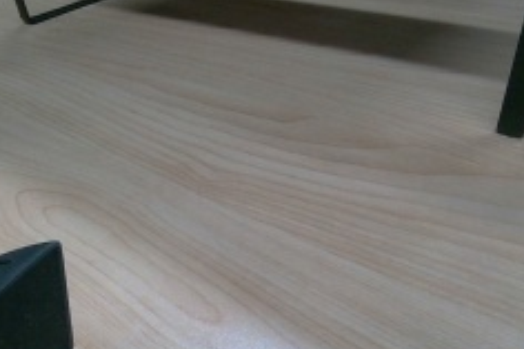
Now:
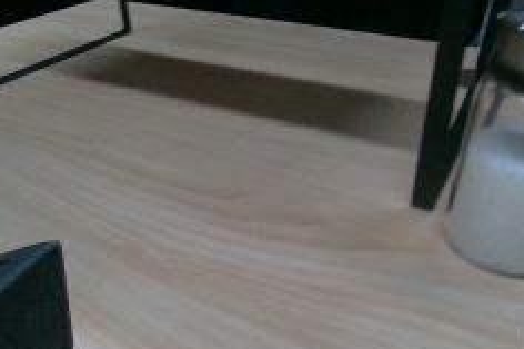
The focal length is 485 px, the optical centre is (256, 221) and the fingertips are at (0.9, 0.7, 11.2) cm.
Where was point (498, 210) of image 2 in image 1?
out of view
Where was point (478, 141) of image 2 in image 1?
out of view
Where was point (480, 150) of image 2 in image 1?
out of view
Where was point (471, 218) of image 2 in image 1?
out of view
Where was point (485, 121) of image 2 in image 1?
out of view
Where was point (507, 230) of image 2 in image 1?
out of view
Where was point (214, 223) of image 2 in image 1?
[271, 145]
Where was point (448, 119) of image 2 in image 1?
out of view
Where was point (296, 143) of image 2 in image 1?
[362, 71]
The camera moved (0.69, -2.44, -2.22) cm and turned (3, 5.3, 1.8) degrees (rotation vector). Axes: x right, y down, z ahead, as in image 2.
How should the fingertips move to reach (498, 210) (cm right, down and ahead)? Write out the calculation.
Match in image 1: out of view, so can't triangulate
Depth: about 20.1 cm
Right of the camera = (x - centre x) * depth / focal length = (498 - 256) * 20.1 / 485 = 10.0 cm
Down from the camera = (y - centre y) * depth / focal length = (210 - 221) * 20.1 / 485 = -0.5 cm
Offset = (right, down, depth) - fingertips = (10.0, -0.5, 20.1) - (0.9, 0.7, 11.2) = (9.1, -1.2, 8.9) cm
Is that point where the fingertips would close? no
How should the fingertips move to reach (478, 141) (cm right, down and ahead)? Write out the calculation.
Match in image 1: out of view, so can't triangulate
Depth: about 20.2 cm
Right of the camera = (x - centre x) * depth / focal length = (478 - 256) * 20.2 / 485 = 9.2 cm
Down from the camera = (y - centre y) * depth / focal length = (141 - 221) * 20.2 / 485 = -3.3 cm
Offset = (right, down, depth) - fingertips = (9.2, -3.3, 20.2) - (0.9, 0.7, 11.2) = (8.3, -4.0, 9.0) cm
Is that point where the fingertips would close? no
